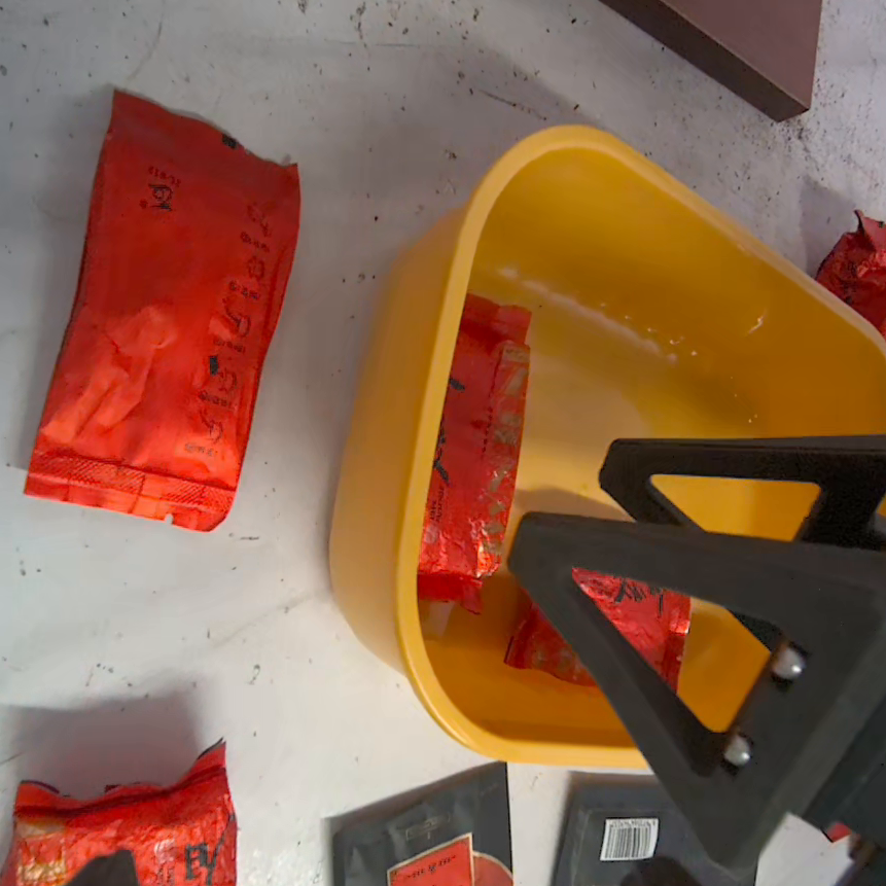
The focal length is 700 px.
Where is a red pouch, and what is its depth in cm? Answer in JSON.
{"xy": [191, 232], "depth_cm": 18.3}
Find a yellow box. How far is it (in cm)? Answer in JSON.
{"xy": [685, 339], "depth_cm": 29.3}
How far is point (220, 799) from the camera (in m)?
0.190
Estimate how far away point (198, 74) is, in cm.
19.7
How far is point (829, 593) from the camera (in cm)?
12.4
